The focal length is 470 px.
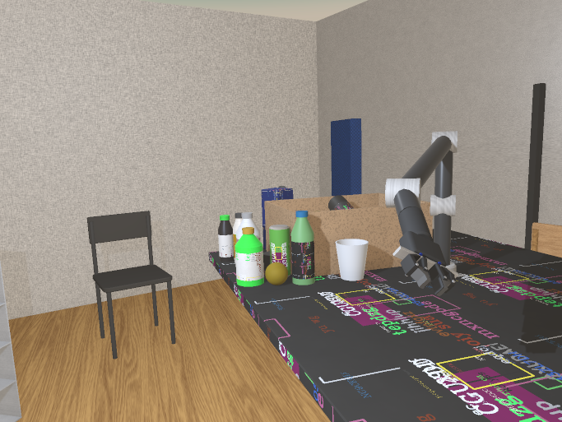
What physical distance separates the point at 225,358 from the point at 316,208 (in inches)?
65.66

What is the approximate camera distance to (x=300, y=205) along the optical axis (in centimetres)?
149.4

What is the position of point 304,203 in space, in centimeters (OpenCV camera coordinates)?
(7.4, -2.3, 149.6)

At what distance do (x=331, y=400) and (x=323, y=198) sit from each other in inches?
36.89

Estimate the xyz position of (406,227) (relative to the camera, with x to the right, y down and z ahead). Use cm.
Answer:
(19.9, 2.6, 73.9)

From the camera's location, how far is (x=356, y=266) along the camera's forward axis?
1158 millimetres

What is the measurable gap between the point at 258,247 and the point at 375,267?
1.116 feet

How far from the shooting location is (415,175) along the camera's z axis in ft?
2.855

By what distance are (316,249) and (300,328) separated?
14.11 inches

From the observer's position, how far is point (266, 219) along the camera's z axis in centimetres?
145.9

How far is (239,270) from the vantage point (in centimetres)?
114.9

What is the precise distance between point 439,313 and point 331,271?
354 mm

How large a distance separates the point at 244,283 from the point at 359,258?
0.289 m

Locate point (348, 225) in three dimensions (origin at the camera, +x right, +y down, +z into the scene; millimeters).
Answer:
(177, 39, 1226)

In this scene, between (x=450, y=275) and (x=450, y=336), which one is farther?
(x=450, y=336)

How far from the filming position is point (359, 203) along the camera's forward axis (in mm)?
1553

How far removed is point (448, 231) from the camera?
3.736 feet

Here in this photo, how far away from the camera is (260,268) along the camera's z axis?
1154 millimetres

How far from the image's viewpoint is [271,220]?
139.3 centimetres
